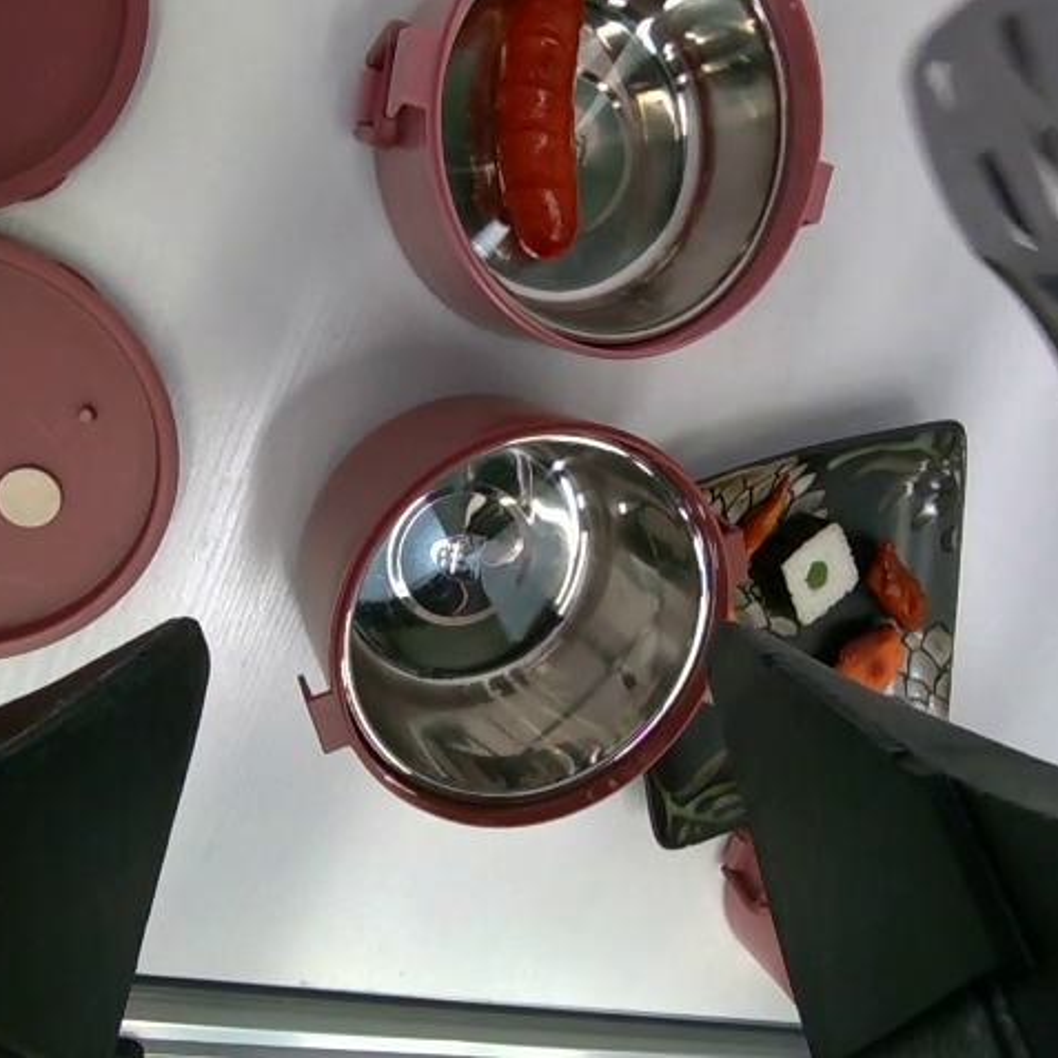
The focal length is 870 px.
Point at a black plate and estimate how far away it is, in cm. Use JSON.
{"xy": [892, 486], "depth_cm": 42.1}
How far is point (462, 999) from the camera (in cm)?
44.7
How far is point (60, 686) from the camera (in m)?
0.11
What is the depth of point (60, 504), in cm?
30.4
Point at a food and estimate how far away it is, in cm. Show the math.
Location: (537, 154)
Edge pixels: (497, 125), (572, 126)
Apparent span = √((572 − 497)² + (126 − 125)²) = 75 px
Actual span ≈ 2.7 cm
Depth = focal length × actual span ÷ apparent span = 870 × 2.7 ÷ 75 = 31.3 cm
